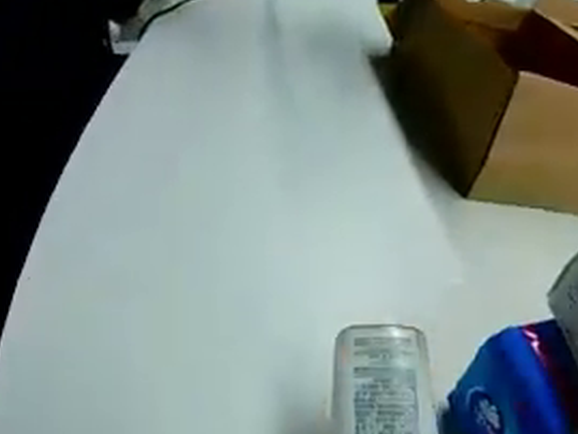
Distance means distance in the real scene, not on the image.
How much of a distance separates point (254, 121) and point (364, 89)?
0.392ft

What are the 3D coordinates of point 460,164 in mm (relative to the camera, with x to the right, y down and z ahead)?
(111, -37, 281)

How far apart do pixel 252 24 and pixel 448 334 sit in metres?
0.44

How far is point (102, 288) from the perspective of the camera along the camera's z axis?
194mm

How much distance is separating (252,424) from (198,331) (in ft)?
0.15

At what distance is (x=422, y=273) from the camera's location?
21.7 centimetres

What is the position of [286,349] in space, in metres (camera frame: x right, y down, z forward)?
(-0.002, 0.053, 0.178)

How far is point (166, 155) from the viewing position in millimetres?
277

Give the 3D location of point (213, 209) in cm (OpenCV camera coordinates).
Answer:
(-4.0, -0.5, 24.1)

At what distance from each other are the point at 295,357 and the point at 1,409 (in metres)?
0.13

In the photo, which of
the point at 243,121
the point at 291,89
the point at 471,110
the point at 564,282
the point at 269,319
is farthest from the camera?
the point at 291,89

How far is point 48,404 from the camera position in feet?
0.49

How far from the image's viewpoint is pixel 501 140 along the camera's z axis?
0.24 metres

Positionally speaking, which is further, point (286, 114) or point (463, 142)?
point (286, 114)

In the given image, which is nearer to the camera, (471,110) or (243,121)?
(471,110)

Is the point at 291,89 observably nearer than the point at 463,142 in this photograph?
No

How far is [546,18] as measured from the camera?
0.41 meters

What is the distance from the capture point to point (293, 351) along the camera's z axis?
0.581 feet

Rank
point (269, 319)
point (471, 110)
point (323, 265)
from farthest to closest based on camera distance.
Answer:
point (471, 110) > point (323, 265) > point (269, 319)

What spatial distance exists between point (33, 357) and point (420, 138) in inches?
11.25

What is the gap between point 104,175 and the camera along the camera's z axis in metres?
0.26

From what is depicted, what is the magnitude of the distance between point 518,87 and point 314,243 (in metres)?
0.14

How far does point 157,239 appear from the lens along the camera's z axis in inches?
8.70
